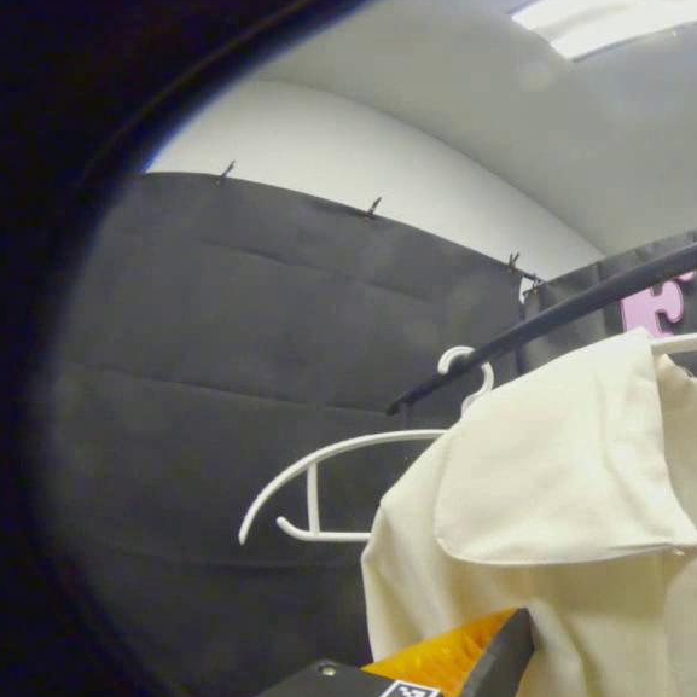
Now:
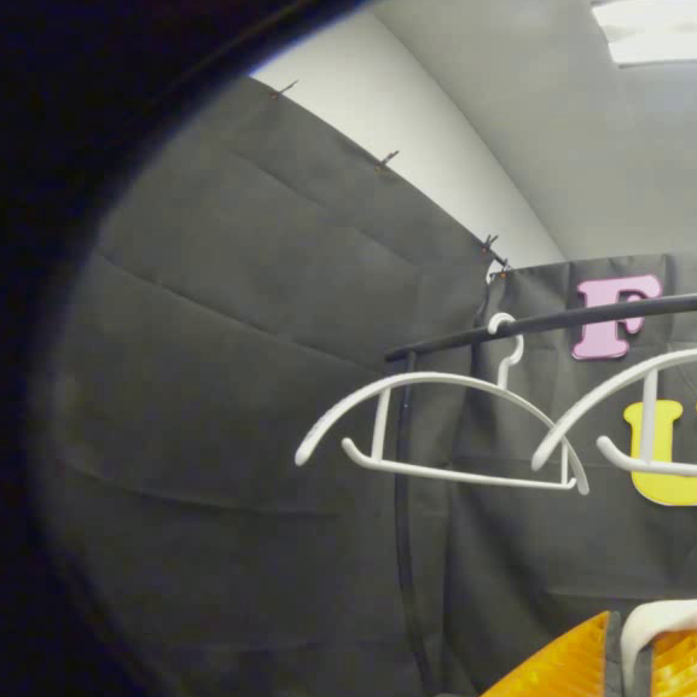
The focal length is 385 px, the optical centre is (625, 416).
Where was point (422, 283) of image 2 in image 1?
[449, 318]
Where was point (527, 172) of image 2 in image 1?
[538, 183]
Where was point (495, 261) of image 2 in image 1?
[525, 278]
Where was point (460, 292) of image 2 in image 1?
[493, 318]
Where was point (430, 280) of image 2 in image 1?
[457, 314]
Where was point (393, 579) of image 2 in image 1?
hidden
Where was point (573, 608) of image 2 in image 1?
hidden
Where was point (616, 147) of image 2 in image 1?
[614, 138]
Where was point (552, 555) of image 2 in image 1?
hidden
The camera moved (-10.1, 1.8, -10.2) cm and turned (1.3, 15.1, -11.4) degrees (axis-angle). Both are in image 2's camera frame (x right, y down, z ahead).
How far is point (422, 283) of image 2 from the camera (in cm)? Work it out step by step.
In image 1: (449, 318)
Lens distortion: too large to triangulate
Depth ≈ 102.5 cm
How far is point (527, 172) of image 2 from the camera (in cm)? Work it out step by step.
In image 1: (538, 183)
Lens distortion: too large to triangulate
Depth ≈ 224.7 cm
